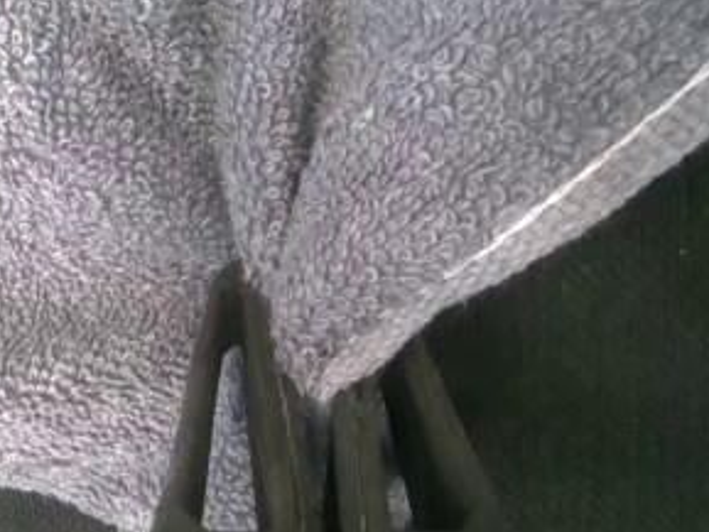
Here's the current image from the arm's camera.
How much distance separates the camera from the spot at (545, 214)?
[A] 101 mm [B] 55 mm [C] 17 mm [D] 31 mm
[A]
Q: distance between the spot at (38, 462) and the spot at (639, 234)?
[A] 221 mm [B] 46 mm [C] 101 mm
[C]
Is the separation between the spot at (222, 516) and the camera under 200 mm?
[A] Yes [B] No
[A]
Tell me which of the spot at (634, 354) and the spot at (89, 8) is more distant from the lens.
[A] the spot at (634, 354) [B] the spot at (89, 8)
[A]
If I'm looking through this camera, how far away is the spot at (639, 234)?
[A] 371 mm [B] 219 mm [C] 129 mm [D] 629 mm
[C]
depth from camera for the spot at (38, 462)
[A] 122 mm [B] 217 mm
[A]
